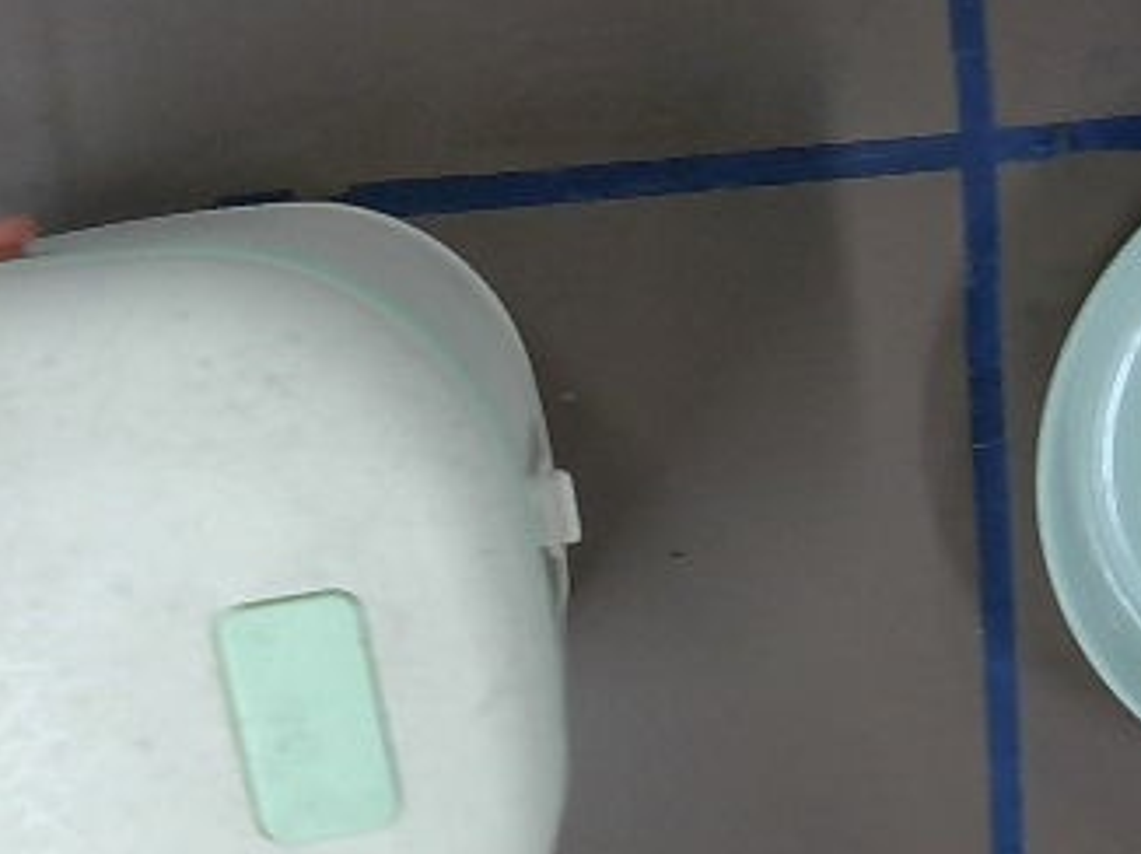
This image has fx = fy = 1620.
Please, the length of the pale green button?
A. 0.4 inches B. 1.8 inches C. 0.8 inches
B.
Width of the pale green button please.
1.0 inches
